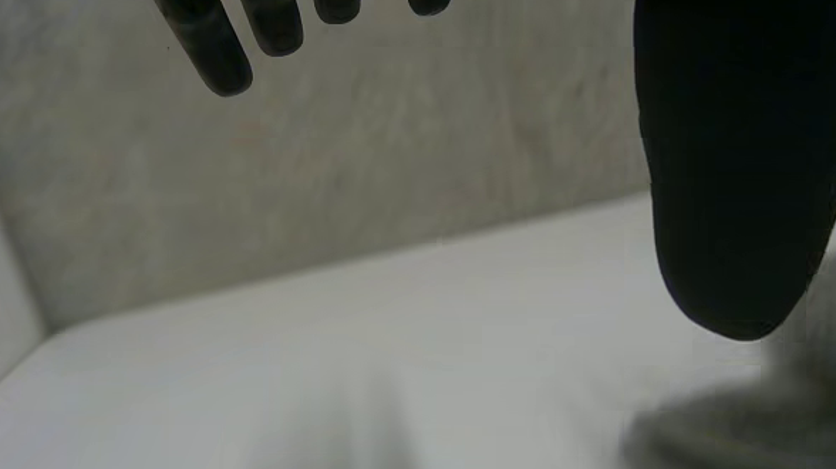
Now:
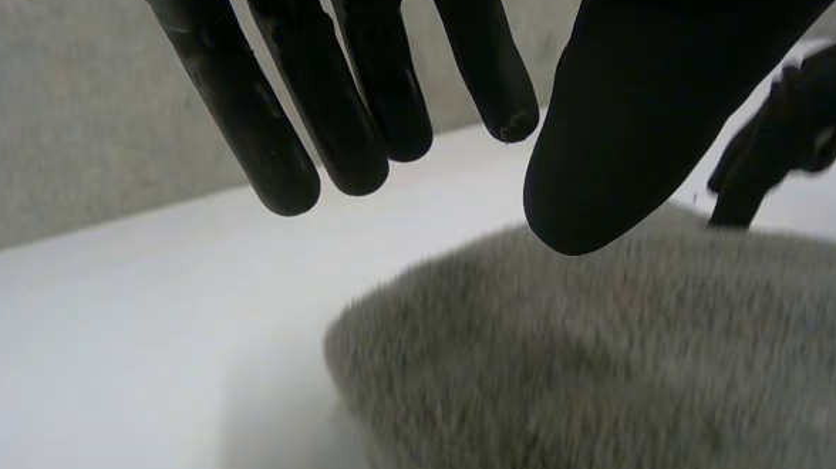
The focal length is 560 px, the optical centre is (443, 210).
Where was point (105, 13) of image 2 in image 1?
[280, 102]
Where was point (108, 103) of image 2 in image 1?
[273, 178]
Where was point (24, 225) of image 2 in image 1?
[193, 281]
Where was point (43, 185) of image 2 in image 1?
[212, 247]
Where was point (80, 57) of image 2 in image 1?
[255, 139]
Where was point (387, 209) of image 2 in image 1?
[529, 294]
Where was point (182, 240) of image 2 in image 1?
[338, 308]
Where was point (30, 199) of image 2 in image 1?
[201, 259]
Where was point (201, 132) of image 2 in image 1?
[347, 206]
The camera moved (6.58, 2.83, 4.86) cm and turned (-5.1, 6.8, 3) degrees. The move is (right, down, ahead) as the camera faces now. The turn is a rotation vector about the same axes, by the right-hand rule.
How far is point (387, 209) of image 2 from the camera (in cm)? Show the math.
Match in image 1: (529, 294)
Lens distortion: small
With the camera's turn undone = (529, 294) rotated by (5.1, -6.8, -3) degrees = (464, 240)
Parallax in x = 464 − 387 = 77 px
Pixels from centre = 464 − 443 = 21 px
Depth = (focal length × move right − pixels from centre × move ahead) / parallax = (560 × 6.58 − 21 × 4.86) / 77 = (3684.8 − 102.06) / 77 = 3582.74 / 77 = 46.5 cm
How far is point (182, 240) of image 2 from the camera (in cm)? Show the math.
Match in image 1: (338, 308)
Lens distortion: small
With the camera's turn undone = (338, 308) rotated by (5.1, -6.8, -3) degrees = (273, 267)
Parallax in x = 273 − 182 = 91 px
Pixels from centre = 273 − 443 = -170 px
Depth = (focal length × move right − pixels from centre × move ahead) / parallax = (560 × 6.58 − (-170) × 4.86) / 91 = (3684.8 − (-826.2)) / 91 = 4511 / 91 = 49.6 cm
